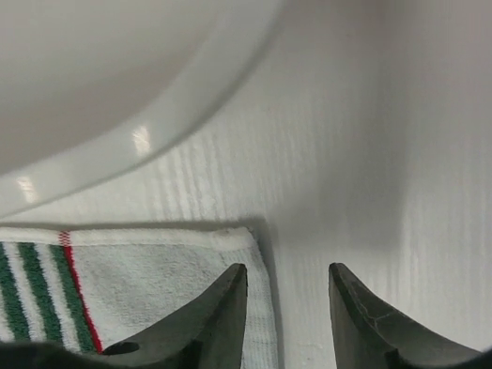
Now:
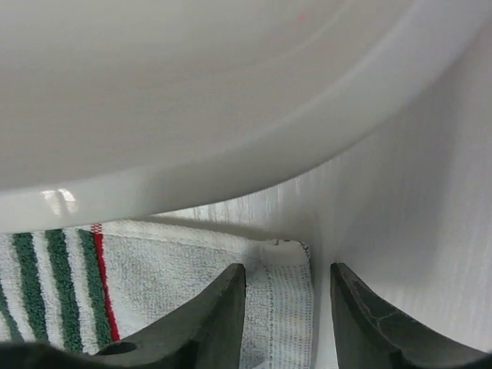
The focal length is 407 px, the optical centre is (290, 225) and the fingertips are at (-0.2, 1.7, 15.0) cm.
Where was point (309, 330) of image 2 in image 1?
[269, 309]
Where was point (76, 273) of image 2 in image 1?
[53, 287]
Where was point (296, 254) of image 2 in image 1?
[244, 238]
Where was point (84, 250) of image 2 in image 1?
[57, 264]
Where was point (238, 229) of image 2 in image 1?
[190, 224]
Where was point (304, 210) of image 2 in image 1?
[247, 197]
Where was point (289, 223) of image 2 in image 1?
[236, 211]
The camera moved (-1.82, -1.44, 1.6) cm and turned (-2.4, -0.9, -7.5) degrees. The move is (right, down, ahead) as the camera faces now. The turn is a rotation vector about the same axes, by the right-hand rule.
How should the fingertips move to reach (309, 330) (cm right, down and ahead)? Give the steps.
In image 1: (269, 309)
Lens distortion: small
With the camera's turn undone = (269, 309) rotated by (2.4, 0.9, 7.5) degrees = (266, 288)
Shift in x = 266 - 309 = -43 px
Pixels from centre = 266 - 290 = -24 px
Depth = (focal length · move right - pixels from centre · move ahead) / shift = (407 · (-1.82) - (-24) · 1.6) / (-43) = (-740.74 - (-38.4)) / (-43) = -702.34 / (-43) = 16.3 cm
Right of the camera = (x - centre x) · depth / focal length = (309 - 290) · 16.3 / 407 = 0.8 cm
Down from the camera = (y - centre y) · depth / focal length = (330 - 225) · 16.3 / 407 = 4.2 cm
Offset = (right, down, depth) - fingertips = (0.8, 4.2, 16.3) - (-0.2, 1.7, 15.0) = (1.0, 2.5, 1.3) cm
Would closing now pinch that exact spot? no
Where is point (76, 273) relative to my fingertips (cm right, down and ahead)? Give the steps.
In image 1: (53, 287)
Lens distortion: small
With the camera's turn undone = (53, 287) rotated by (2.4, 0.9, 7.5) degrees = (58, 239)
Shift in y = 239 - 273 = -34 px
Pixels from centre = 239 - 225 = 14 px
Depth = (focal length · move down - pixels from centre · move ahead) / shift = (407 · (-1.44) - 14 · 1.6) / (-34) = (-586.08 - 22.4) / (-34) = -608.48 / (-34) = 17.9 cm
Right of the camera = (x - centre x) · depth / focal length = (76 - 290) · 17.9 / 407 = -9.4 cm
Down from the camera = (y - centre y) · depth / focal length = (273 - 225) · 17.9 / 407 = 2.1 cm
Offset = (right, down, depth) - fingertips = (-9.4, 2.1, 17.9) - (-0.2, 1.7, 15.0) = (-9.2, 0.4, 2.9) cm
Would closing now pinch that exact spot? no
